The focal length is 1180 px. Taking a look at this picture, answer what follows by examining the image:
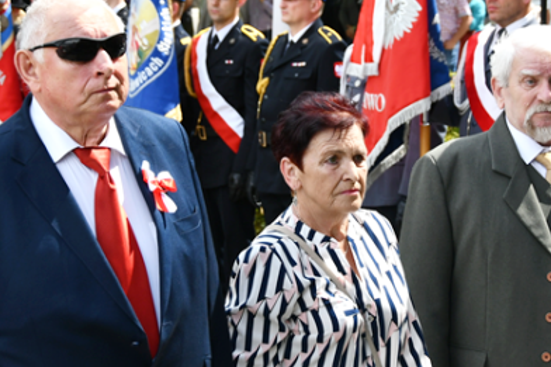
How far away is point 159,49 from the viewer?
8.40 m

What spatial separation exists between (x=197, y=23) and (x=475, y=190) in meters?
12.1

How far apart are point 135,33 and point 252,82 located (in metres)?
0.98

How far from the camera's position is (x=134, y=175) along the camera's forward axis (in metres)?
3.08

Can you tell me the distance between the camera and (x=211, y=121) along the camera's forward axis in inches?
333

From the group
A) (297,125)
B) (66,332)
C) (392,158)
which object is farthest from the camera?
(392,158)

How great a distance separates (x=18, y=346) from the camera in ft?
9.09

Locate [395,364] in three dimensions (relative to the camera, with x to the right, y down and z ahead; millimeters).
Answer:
(334, 503, 3270)

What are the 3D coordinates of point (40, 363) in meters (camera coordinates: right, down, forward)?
(-0.55, 0.42, 2.78)

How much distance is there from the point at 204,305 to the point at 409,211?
0.95m

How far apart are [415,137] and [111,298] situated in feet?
15.0

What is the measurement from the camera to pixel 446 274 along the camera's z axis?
144 inches

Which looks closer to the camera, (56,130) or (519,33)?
(56,130)

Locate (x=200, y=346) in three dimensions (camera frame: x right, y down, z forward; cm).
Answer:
(-19, 42, 302)

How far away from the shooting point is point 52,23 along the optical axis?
2.92 m

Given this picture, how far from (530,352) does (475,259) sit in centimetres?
32

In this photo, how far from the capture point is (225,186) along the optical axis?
27.2ft

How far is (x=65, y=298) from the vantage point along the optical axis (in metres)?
2.78

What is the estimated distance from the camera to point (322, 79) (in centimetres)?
747

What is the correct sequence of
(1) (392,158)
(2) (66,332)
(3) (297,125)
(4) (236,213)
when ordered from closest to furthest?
(2) (66,332), (3) (297,125), (1) (392,158), (4) (236,213)

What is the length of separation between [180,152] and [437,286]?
3.08 feet

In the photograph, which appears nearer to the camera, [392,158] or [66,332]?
[66,332]

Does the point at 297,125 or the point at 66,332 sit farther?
the point at 297,125
